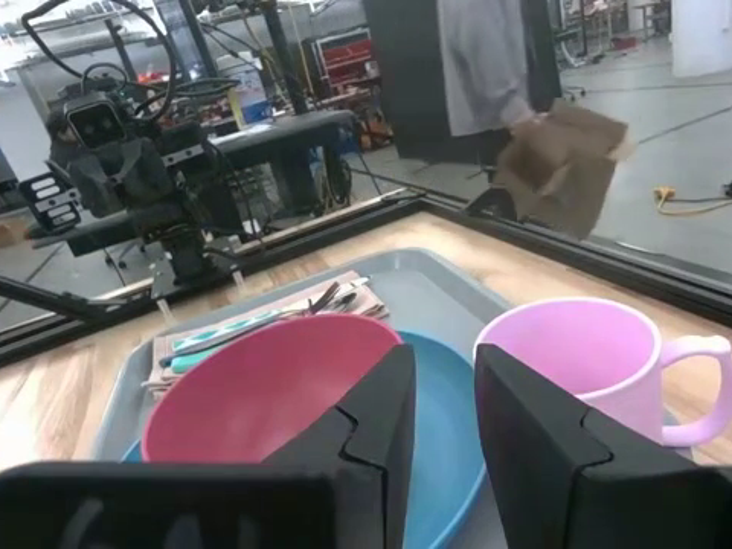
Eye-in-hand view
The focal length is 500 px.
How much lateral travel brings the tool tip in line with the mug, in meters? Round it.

0.09 m right

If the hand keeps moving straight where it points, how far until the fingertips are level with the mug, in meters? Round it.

0.15 m

